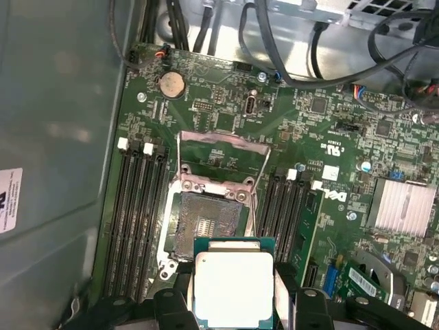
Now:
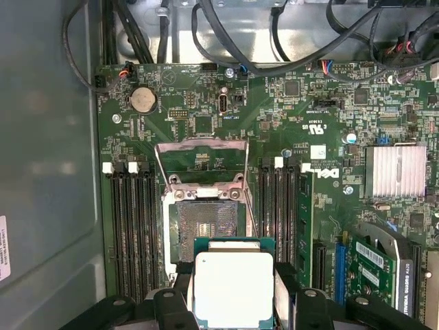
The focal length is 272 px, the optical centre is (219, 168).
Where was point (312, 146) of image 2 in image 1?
[326, 166]
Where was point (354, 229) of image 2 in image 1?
[349, 255]
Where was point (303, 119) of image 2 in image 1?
[323, 138]
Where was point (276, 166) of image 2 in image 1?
[288, 178]
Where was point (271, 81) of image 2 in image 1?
[300, 94]
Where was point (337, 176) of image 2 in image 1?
[343, 200]
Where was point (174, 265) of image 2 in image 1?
[166, 254]
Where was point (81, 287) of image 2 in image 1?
[72, 255]
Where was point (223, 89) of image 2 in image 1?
[253, 92]
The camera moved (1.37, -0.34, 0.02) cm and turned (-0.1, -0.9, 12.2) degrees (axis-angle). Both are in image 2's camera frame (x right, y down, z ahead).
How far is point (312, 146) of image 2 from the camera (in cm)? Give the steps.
Same point in image 1: (326, 166)
Lens distortion: small
Without the rotation = (326, 166) rotated by (0.1, 0.9, -12.2) degrees = (328, 142)
Parallax in x = 328 - 312 = 16 px
Pixels from centre = 328 - 219 = 109 px
Depth = (focal length × move right - pixels from centre × move ahead) / parallax = (272 × 1.37 - 109 × 0.02) / 16 = (372.64 - 2.18) / 16 = 370.46 / 16 = 23.2 cm
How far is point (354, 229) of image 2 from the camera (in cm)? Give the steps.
Same point in image 1: (349, 255)
Lens distortion: small
Without the rotation = (349, 255) rotated by (0.1, 0.9, -12.2) degrees = (370, 225)
Parallax in x = 370 - 354 = 16 px
Pixels from centre = 370 - 219 = 151 px
Depth = (focal length × move right - pixels from centre × move ahead) / parallax = (272 × 1.37 - 151 × 0.02) / 16 = (372.64 - 3.02) / 16 = 369.62 / 16 = 23.1 cm
